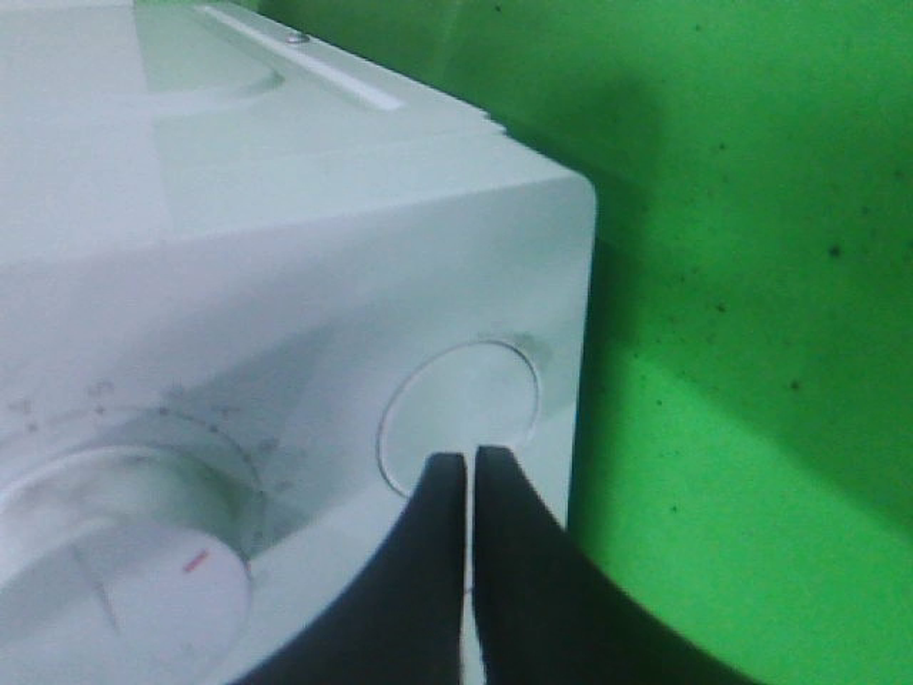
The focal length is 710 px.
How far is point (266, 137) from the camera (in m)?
0.15
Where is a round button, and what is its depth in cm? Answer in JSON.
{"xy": [461, 398], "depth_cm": 13.3}
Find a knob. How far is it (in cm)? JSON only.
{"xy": [114, 564], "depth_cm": 9.5}
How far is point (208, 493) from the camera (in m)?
0.11
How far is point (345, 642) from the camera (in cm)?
6.5
